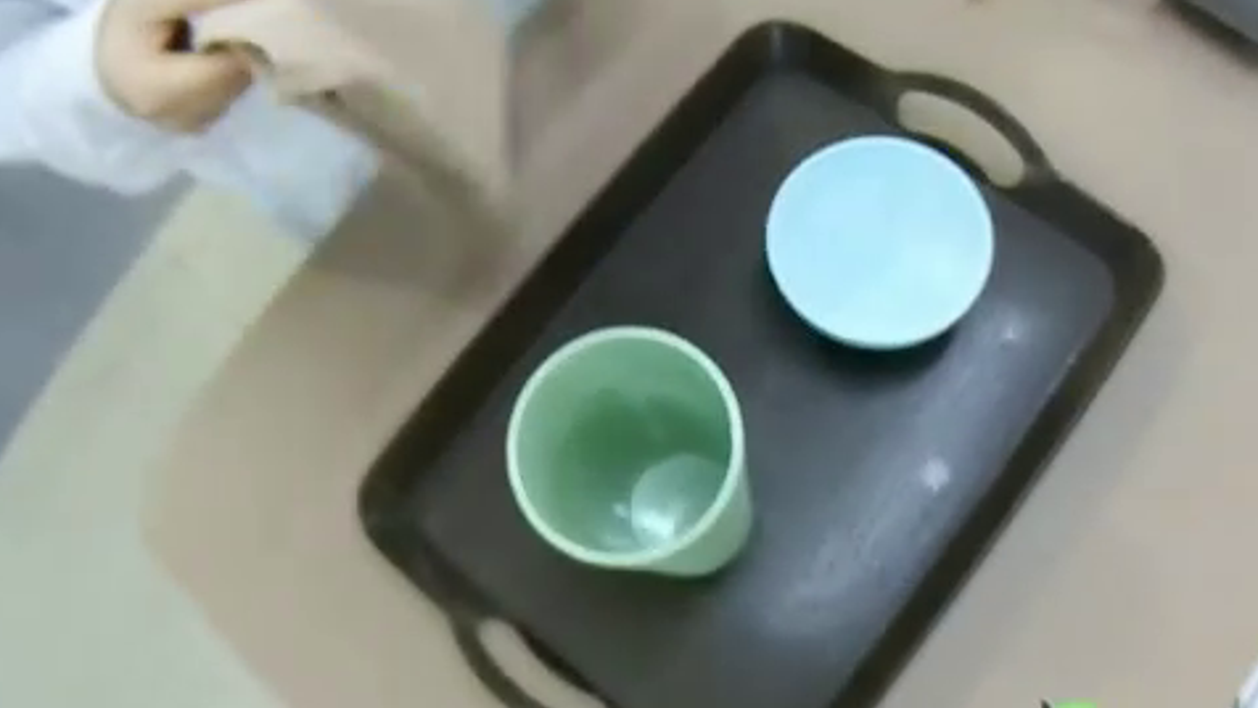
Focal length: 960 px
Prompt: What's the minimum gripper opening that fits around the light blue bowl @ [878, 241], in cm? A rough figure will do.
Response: 11 cm

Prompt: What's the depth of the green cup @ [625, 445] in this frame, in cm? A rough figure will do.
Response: 46 cm

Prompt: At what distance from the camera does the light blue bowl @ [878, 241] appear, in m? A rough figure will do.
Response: 0.47 m

